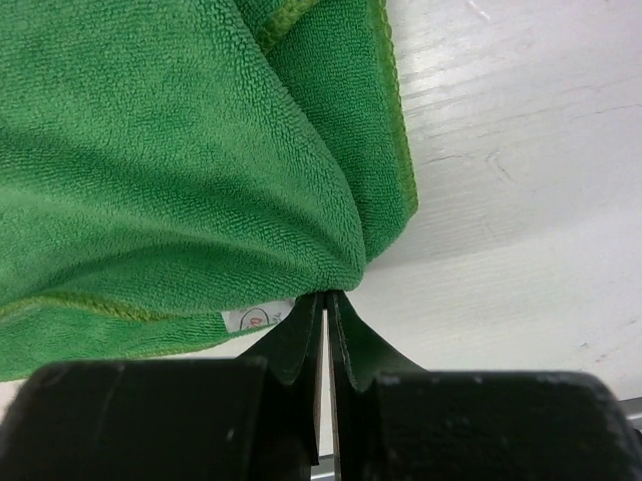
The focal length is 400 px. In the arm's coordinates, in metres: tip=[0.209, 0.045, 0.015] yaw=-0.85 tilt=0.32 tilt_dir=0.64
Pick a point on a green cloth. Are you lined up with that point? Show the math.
Green cloth: pixel (206, 157)
Where the gripper would land: (325, 278)
Gap right in the picture ≈ -0.037 m
Gap up in the picture ≈ 0.054 m
Picture right, in the arm's axes = (cos(yaw), sin(yaw)) = (cos(-0.85), sin(-0.85)) = (0.660, -0.751)
Picture up, in the arm's axes = (-sin(yaw), cos(yaw)) = (0.751, 0.660)
Move = gap right × picture right + gap up × picture up = -0.037 × (0.660, -0.751) + 0.054 × (0.751, 0.660) = (0.016, 0.063) m
New position = tip + move = (0.209, 0.045) + (0.016, 0.063) = (0.225, 0.108) m
Distance to move = √(0.016² + 0.063²) = 0.065 m
Lined up (within 0.02 m)? 0.065 ≥ 0.02, so no
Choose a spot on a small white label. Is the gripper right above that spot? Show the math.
Small white label: pixel (271, 313)
Where the gripper would land: (325, 278)
Gap right in the picture ≈ -0.021 m
Gap up in the picture ≈ -0.009 m
Picture right, in the arm's axes = (cos(yaw), sin(yaw)) = (cos(-0.85), sin(-0.85)) = (0.660, -0.751)
Picture up, in the arm's axes = (-sin(yaw), cos(yaw)) = (0.751, 0.660)
Move = gap right × picture right + gap up × picture up = -0.021 × (0.660, -0.751) + (-0.009) × (0.751, 0.660) = (-0.021, 0.010) m
New position = tip + move = (0.209, 0.045) + (-0.021, 0.010) = (0.188, 0.055) m
Distance to move = √((-0.021)² + 0.010²) = 0.023 m
Lined up (within 0.02 m)? 0.023 ≥ 0.02, so no
